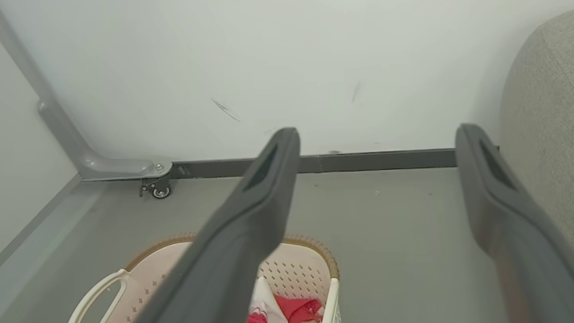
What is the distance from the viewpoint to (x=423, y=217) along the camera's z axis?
66.3cm

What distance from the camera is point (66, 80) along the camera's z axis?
79.9cm

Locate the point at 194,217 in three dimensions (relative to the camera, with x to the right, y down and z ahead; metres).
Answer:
(-0.173, 0.105, 0.818)

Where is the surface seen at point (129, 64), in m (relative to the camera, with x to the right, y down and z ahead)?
(-0.274, -0.174, 0.739)

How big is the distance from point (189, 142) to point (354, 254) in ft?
1.332

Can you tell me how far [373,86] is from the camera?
0.641 m

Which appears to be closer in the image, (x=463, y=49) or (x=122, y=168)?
(x=463, y=49)

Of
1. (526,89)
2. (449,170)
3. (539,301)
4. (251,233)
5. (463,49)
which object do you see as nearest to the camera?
(539,301)

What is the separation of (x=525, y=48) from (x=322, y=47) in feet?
0.981

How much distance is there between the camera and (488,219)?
7.7 centimetres

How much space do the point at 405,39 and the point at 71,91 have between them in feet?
2.096

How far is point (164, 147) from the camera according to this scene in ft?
2.848

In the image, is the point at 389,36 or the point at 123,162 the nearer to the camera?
the point at 389,36

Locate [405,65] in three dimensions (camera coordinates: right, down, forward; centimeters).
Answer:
(18.8, -15.1, 59.5)

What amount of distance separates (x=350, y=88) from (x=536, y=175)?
356 mm

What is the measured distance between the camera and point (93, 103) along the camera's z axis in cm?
82.7

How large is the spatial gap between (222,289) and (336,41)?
1.889 feet

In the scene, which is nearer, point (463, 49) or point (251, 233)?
point (251, 233)

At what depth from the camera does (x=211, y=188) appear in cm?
87.0

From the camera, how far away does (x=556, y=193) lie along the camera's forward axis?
1.019 ft

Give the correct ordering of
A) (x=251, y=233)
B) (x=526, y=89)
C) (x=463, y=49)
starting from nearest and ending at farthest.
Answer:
(x=251, y=233), (x=526, y=89), (x=463, y=49)

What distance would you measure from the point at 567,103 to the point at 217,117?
59.8 cm

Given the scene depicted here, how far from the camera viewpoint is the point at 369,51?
1.957ft
